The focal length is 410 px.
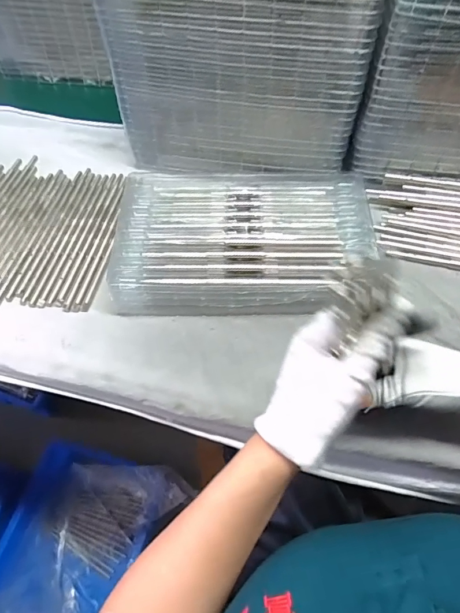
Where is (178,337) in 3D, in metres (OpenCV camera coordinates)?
(-0.055, 0.033, 0.436)

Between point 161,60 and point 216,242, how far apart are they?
20.5cm

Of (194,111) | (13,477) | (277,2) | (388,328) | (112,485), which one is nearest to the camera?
(388,328)

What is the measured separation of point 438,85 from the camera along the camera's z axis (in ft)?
1.344

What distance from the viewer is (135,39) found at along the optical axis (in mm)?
429

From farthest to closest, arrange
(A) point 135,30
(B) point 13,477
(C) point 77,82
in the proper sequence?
(B) point 13,477, (C) point 77,82, (A) point 135,30

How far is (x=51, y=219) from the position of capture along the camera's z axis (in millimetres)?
524

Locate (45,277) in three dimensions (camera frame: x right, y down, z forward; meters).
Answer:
(-0.215, -0.034, 0.479)

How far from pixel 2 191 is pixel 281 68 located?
0.392 metres

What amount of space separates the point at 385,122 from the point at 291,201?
132 mm

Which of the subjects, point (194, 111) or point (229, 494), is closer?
point (229, 494)

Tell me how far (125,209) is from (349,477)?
1.236 feet

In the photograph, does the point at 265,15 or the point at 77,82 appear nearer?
the point at 265,15

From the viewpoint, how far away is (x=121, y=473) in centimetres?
93.1

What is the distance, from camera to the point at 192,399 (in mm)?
397

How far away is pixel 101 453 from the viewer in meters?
1.145

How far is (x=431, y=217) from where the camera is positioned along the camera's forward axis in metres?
0.493

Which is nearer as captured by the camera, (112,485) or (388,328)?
(388,328)

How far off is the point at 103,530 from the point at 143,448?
0.234 meters

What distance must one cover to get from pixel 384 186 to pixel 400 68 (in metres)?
0.136

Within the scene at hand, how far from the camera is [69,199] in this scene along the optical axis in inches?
21.34

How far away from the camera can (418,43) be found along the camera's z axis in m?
0.384

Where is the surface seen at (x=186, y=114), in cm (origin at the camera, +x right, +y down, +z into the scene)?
(-5.2, -22.8, 48.6)
